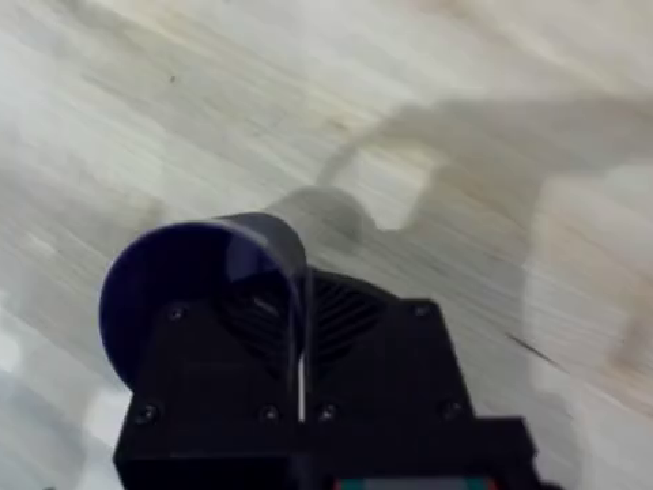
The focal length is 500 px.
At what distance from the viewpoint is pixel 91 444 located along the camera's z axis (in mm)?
364

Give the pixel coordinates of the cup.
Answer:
(185, 278)

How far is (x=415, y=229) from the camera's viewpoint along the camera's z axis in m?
0.302

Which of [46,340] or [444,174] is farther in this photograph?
[46,340]

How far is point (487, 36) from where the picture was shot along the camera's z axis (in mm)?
279

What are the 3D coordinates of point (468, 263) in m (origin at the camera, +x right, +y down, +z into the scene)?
(0.083, 0.011, 0.299)

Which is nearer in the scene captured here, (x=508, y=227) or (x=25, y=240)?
(x=508, y=227)

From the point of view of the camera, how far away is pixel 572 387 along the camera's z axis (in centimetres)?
29.9

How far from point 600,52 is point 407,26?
0.335ft

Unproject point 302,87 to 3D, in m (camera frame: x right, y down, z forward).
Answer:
(-0.015, -0.095, 0.300)

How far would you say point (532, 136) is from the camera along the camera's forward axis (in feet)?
0.930

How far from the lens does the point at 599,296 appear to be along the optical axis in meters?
0.290

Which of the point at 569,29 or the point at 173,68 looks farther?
the point at 173,68

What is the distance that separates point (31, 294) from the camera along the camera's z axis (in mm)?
356

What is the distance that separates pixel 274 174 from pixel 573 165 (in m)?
0.171

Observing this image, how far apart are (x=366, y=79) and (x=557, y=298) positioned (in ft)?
0.549

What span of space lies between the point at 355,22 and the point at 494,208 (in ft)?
0.442

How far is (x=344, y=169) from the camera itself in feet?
0.995
